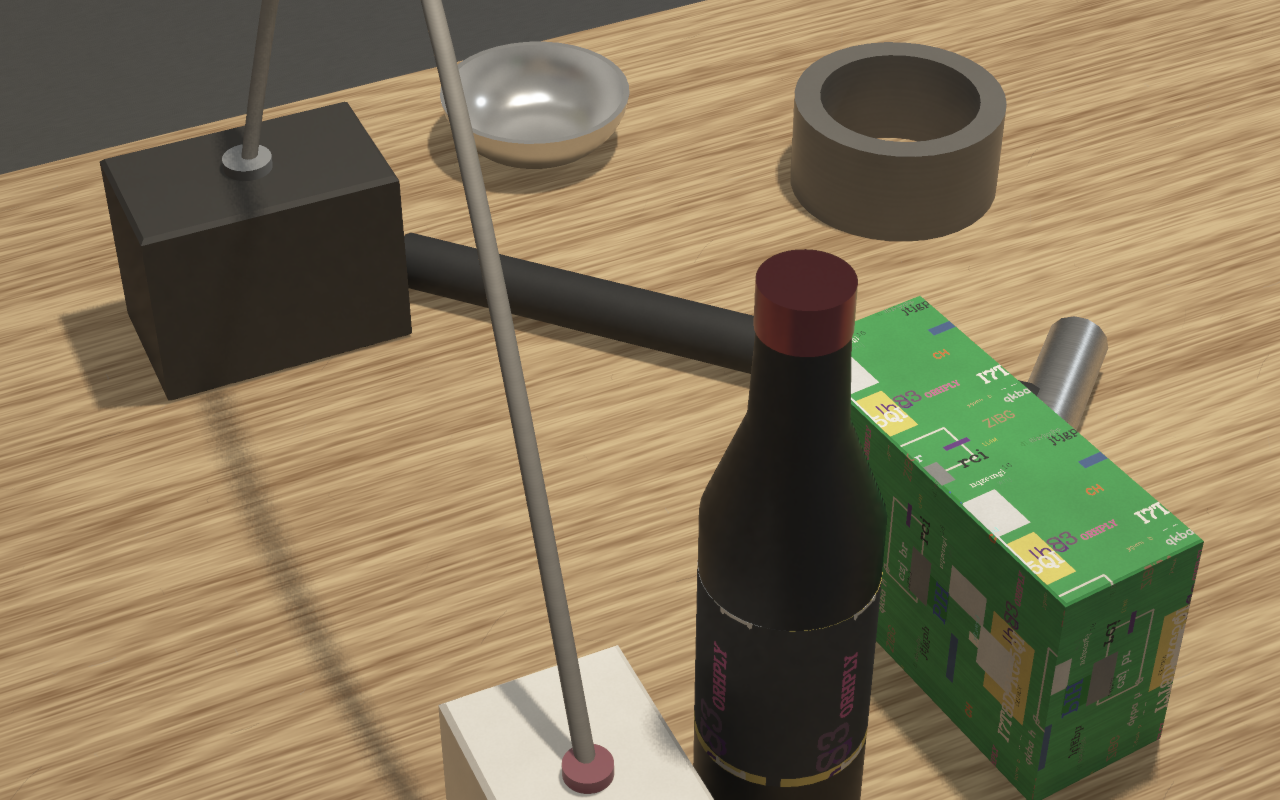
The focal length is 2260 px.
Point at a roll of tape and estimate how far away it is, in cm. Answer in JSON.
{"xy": [893, 172], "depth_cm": 104.0}
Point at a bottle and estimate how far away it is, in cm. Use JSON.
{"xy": [790, 557], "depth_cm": 69.5}
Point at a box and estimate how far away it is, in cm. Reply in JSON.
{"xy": [1015, 558], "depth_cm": 75.7}
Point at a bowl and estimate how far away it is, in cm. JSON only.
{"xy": [541, 102], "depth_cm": 114.6}
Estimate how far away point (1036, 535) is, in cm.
76.5
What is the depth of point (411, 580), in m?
0.892
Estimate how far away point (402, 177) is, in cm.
110.6
